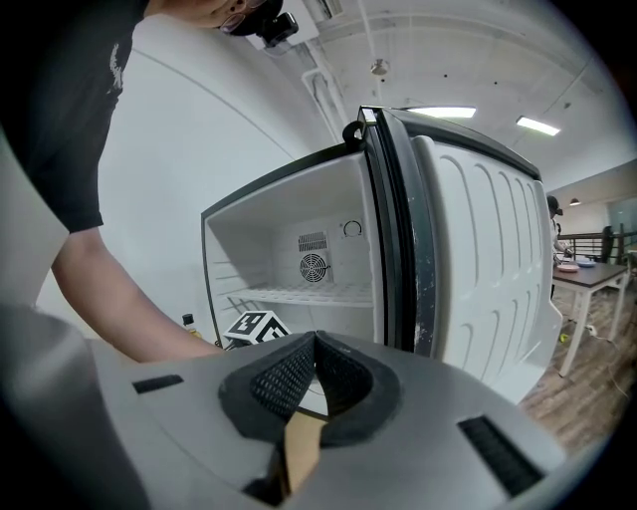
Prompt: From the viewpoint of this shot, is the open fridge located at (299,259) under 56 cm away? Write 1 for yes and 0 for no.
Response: 1

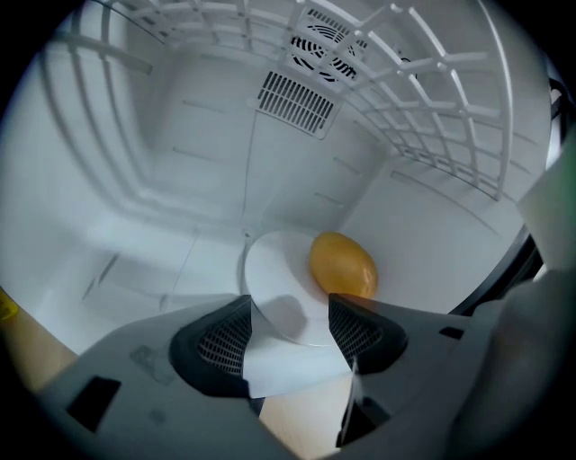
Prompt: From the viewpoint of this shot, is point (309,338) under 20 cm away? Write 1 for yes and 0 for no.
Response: 1

